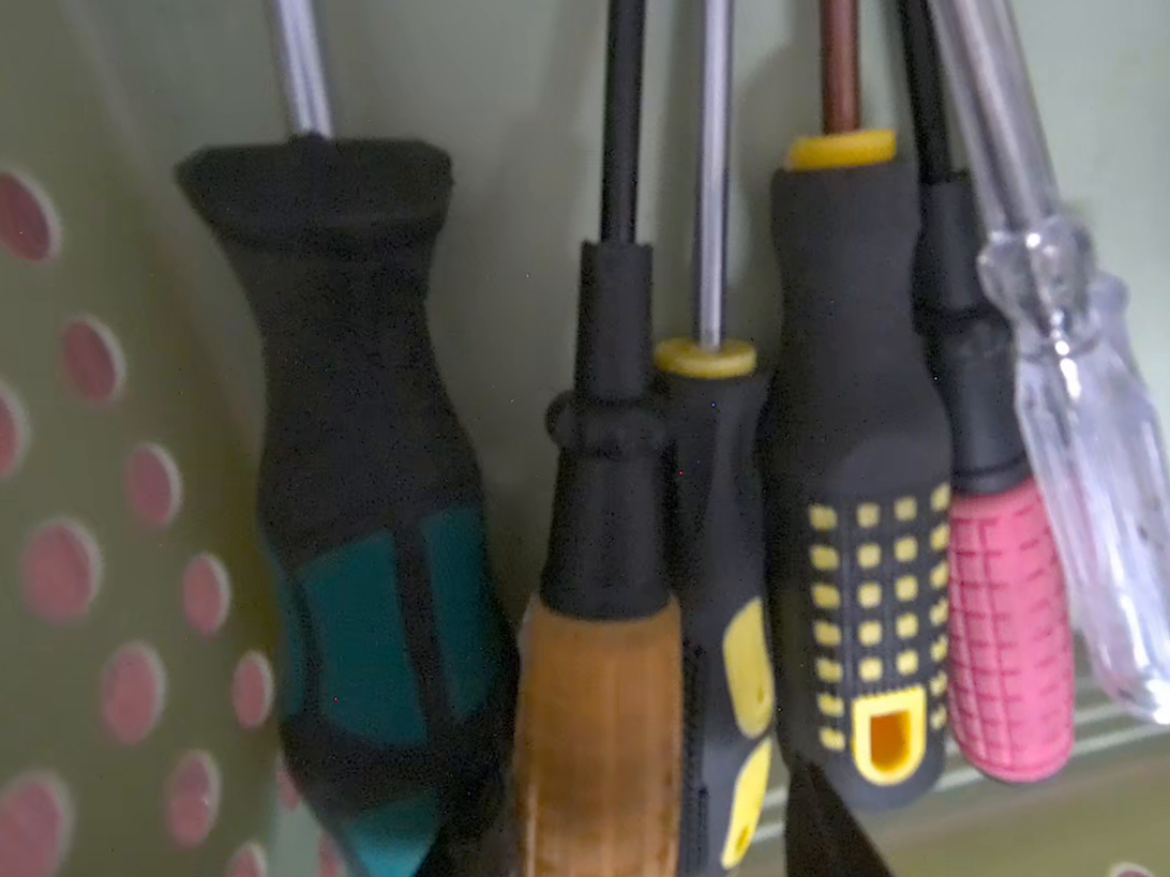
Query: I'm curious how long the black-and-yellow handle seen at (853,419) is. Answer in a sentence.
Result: Along its longest axis, the black-and-yellow handle seen at (853,419) measures 3.6in.
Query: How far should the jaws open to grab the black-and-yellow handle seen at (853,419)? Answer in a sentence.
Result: In reality, the black-and-yellow handle seen at (853,419) is 1.0in wide.
